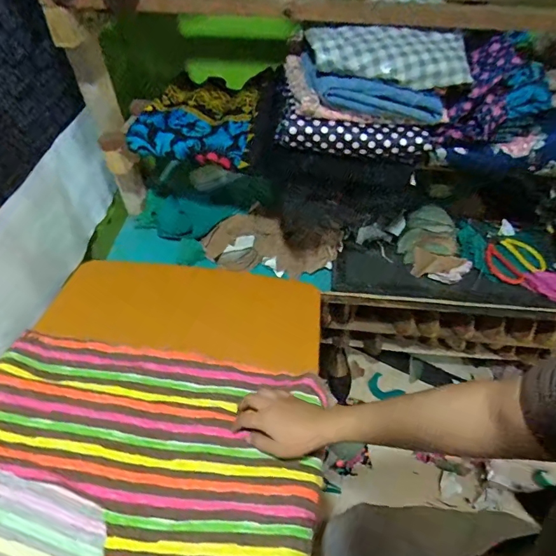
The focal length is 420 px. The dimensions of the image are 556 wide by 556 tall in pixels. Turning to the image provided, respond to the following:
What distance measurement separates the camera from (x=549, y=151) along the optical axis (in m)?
0.677

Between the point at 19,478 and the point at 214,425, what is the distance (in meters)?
0.251

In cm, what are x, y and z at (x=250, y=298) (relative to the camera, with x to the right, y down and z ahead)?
(-5.6, 4.3, 86.5)

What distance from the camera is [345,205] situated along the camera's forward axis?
826mm

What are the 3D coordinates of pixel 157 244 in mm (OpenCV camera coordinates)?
(-280, -77, 966)

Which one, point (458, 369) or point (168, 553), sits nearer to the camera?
point (168, 553)

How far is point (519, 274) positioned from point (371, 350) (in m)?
0.525

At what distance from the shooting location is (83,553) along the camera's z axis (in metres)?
0.484

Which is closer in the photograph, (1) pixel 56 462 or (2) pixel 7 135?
(1) pixel 56 462

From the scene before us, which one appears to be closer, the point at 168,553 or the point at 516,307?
the point at 168,553

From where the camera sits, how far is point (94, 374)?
638mm

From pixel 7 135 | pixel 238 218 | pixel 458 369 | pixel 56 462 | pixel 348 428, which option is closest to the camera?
pixel 348 428

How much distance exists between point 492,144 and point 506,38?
152 millimetres

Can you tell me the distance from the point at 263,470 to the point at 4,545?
1.031 feet

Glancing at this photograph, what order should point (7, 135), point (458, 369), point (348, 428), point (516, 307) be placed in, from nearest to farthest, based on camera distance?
1. point (348, 428)
2. point (7, 135)
3. point (516, 307)
4. point (458, 369)

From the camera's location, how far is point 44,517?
1.672 feet

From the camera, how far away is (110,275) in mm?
854

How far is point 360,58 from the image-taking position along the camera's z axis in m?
0.580

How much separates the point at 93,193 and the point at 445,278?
0.793m

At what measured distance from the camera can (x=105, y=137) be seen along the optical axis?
82.5 cm

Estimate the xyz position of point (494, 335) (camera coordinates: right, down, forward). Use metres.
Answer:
(0.539, 0.143, 1.036)

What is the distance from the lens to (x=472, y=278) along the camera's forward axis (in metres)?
0.862

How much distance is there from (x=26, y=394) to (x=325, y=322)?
0.702 meters
